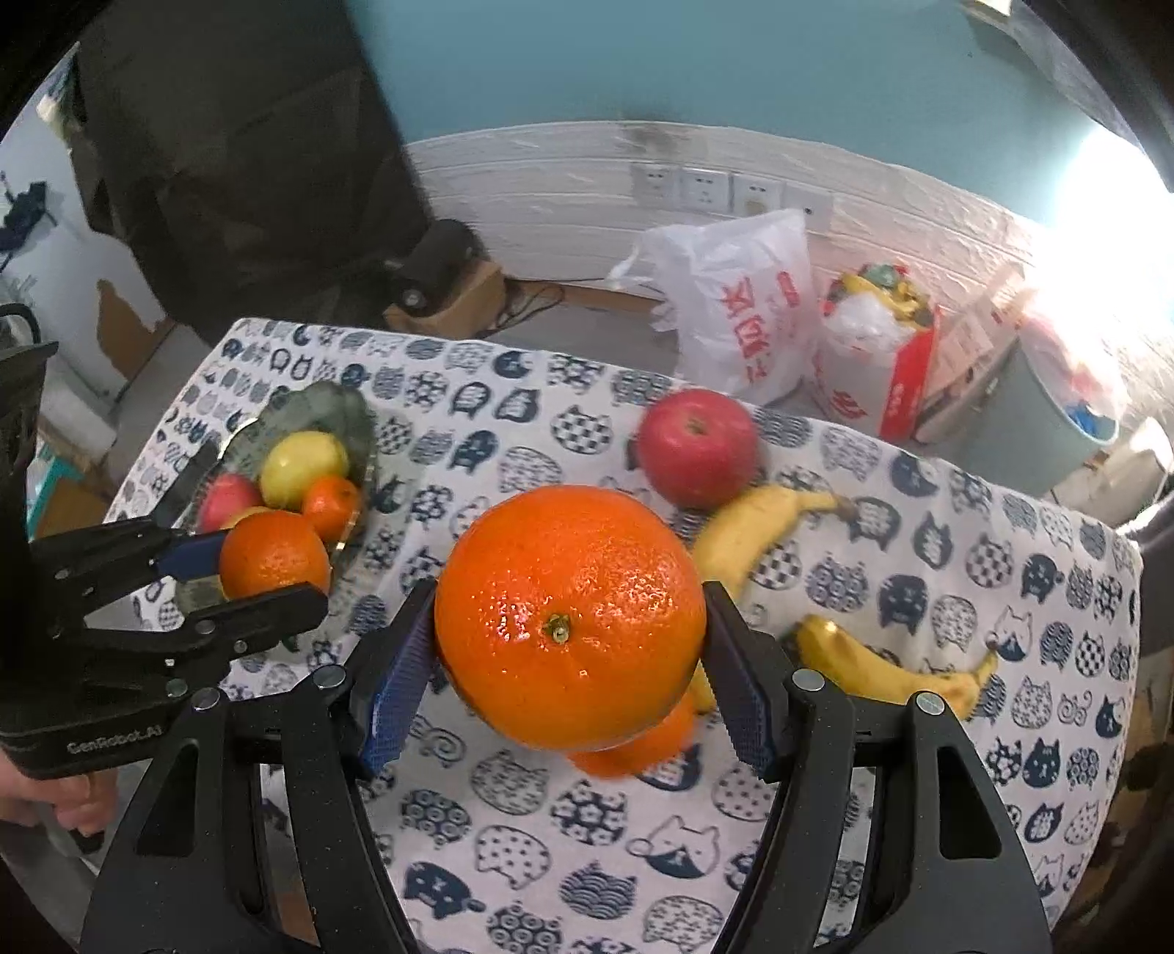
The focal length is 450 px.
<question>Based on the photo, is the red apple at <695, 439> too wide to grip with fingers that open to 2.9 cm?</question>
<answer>yes</answer>
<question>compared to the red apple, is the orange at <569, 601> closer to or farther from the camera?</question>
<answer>closer</answer>
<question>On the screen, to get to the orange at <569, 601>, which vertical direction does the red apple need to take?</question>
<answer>down</answer>
